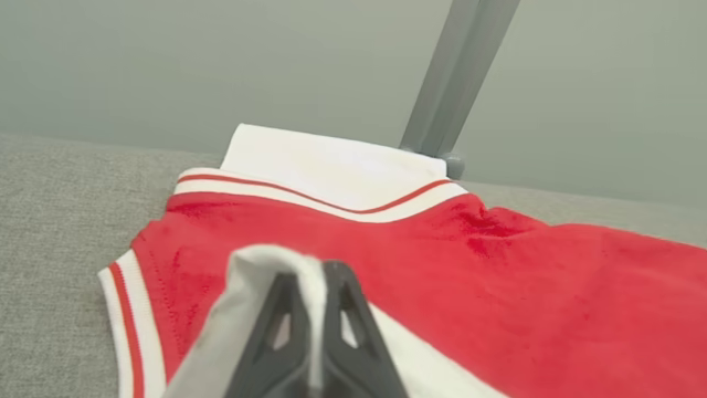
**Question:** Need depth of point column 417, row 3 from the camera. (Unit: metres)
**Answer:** 0.582 metres

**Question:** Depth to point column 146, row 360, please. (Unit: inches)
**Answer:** 6.7 inches

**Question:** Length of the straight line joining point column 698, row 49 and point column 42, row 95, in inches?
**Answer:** 29.4 inches

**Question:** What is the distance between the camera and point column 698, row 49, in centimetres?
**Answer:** 69.7 centimetres

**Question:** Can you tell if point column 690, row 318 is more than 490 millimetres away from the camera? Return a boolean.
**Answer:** false

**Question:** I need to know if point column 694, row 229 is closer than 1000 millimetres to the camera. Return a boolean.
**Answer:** true

